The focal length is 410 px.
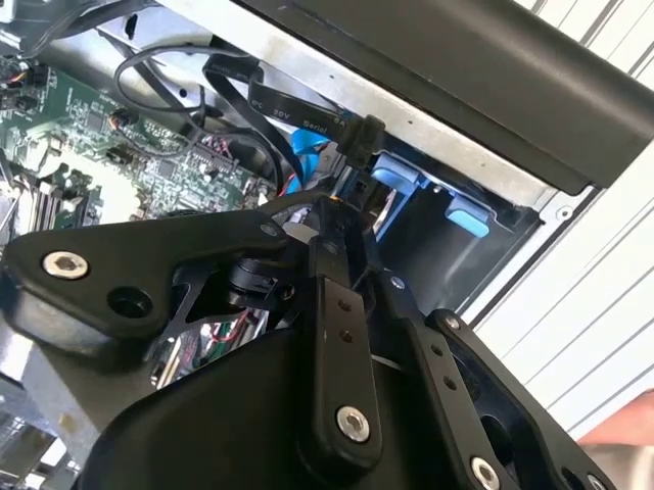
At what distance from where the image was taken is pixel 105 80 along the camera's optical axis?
29.4cm

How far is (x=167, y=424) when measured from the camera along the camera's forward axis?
6.1 centimetres

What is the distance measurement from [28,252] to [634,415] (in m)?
0.64

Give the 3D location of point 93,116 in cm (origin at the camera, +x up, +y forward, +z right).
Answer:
(9.3, 29.7, -17.2)

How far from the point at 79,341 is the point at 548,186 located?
0.14 metres

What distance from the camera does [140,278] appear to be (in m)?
0.08

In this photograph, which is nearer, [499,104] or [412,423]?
[412,423]

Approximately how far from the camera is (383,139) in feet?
0.48

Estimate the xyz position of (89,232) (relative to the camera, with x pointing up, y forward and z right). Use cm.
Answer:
(0.2, 8.2, -4.8)

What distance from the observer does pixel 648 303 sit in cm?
32.6

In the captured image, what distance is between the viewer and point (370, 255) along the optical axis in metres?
0.14

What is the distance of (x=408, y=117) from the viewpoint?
12.9 centimetres

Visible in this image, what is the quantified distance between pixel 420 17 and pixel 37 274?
0.11 metres

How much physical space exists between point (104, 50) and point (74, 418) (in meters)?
0.30

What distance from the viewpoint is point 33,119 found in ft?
0.99

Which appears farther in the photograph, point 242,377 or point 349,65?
point 349,65

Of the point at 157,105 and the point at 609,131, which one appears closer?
the point at 609,131

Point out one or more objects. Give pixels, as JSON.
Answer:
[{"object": "black wire connector", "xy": [358, 138]}, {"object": "flat black cable", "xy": [281, 107]}]
